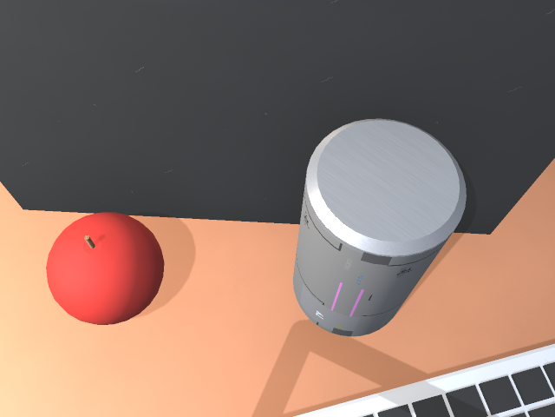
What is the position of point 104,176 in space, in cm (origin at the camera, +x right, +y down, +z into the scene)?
(-9.8, -1.8, 30.4)

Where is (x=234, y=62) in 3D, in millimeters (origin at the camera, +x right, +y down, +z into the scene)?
(-18, -60, 220)

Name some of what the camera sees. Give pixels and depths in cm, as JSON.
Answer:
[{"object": "can", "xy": [372, 222], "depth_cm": 20.8}]

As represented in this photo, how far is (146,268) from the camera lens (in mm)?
280

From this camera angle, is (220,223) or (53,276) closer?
(53,276)

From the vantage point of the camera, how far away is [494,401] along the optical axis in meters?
0.28

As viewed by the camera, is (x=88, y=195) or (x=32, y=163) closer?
(x=32, y=163)

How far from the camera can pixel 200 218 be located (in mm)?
343

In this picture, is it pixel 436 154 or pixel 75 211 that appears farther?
pixel 75 211

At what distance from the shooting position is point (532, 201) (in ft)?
1.17

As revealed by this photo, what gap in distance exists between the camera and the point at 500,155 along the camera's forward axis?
0.27 meters

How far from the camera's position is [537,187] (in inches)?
14.23

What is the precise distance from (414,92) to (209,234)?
16.3 centimetres

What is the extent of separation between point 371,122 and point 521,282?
0.549ft

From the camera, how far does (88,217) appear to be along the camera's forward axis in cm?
28.7

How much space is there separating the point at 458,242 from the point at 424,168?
0.14m

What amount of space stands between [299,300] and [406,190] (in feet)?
0.38

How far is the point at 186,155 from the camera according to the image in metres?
0.28
